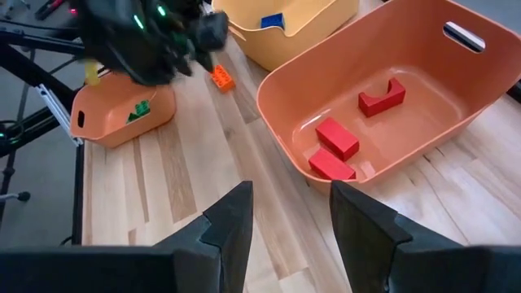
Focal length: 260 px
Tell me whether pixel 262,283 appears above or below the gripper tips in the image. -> below
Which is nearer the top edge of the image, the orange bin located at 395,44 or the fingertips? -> the orange bin located at 395,44
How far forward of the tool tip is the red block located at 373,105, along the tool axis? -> 0.295 m
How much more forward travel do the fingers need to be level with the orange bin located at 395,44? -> 0.339 m
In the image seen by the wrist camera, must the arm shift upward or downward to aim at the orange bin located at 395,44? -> up
